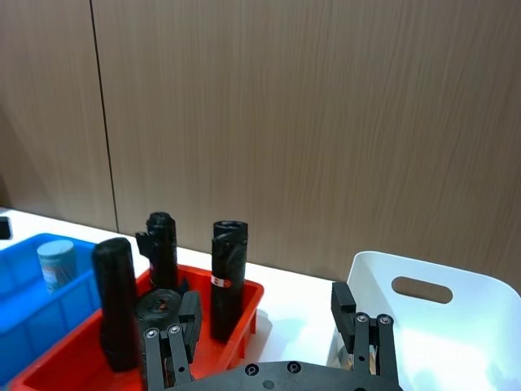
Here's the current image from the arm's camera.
- Any idea how wide the black roll at pixel (230, 234) is in cm? A rough figure will do.
- 4 centimetres
- Length of the black roll at pixel (230, 234) (longest side) in cm? A rough figure will do.
- 16 centimetres
